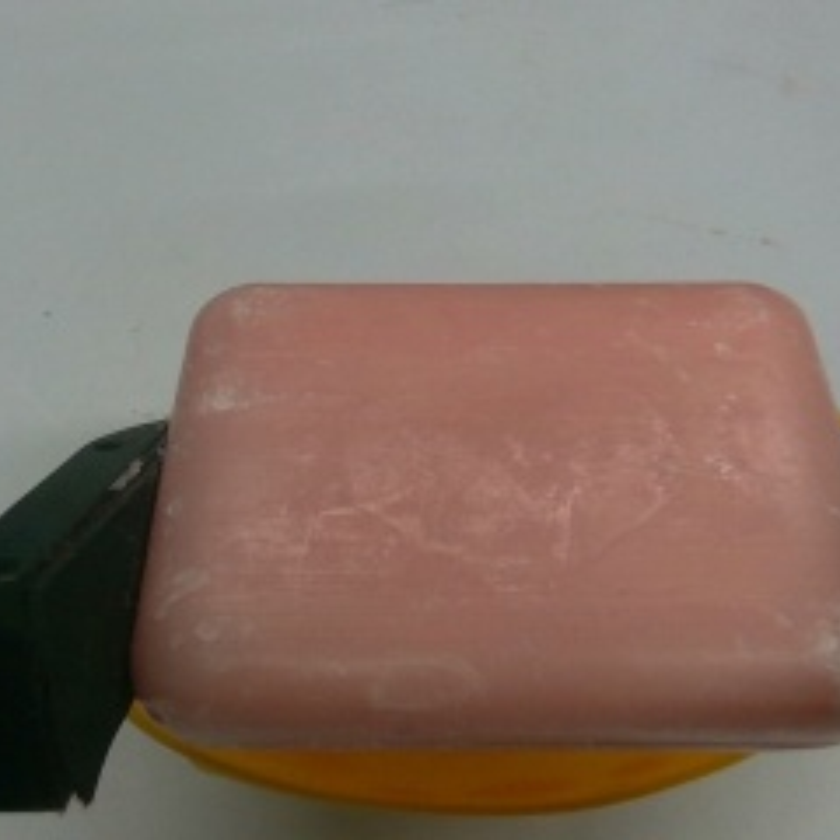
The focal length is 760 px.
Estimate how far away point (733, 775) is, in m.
0.149
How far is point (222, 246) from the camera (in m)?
0.211
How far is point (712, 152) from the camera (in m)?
0.230
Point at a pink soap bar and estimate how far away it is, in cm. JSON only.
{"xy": [516, 537], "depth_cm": 7.4}
